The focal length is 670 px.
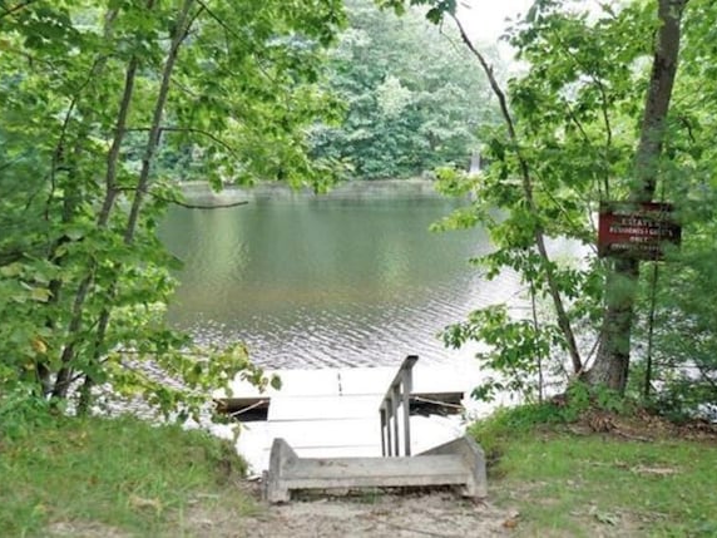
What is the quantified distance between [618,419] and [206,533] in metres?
2.99

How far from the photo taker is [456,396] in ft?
31.4

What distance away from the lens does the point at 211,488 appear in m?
3.00

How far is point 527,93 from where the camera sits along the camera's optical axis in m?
4.88

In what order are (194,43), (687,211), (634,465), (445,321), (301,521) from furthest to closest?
(445,321)
(194,43)
(687,211)
(634,465)
(301,521)

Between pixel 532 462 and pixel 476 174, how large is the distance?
7.95 feet

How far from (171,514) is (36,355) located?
4.36ft

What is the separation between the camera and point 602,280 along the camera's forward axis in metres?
4.55

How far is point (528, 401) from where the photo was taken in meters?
5.37

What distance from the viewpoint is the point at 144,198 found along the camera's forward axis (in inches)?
193

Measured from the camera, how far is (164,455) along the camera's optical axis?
3.38 m

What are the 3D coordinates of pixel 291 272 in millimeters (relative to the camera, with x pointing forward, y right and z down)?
(18802, -1897, 106)

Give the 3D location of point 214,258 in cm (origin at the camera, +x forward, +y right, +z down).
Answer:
(2048, -443, -31)

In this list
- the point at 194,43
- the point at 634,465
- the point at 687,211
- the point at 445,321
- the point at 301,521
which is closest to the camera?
the point at 301,521

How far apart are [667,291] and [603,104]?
1583 mm

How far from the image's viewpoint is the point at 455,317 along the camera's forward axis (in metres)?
14.6

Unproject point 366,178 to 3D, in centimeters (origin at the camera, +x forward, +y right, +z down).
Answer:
(3864, 47, -523)

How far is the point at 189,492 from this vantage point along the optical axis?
2.83 meters

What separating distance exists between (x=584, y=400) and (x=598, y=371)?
0.33 m

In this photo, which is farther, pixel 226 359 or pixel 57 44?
pixel 226 359

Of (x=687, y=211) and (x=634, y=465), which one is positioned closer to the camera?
(x=634, y=465)

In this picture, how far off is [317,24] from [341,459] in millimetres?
3369

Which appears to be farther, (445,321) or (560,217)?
(445,321)
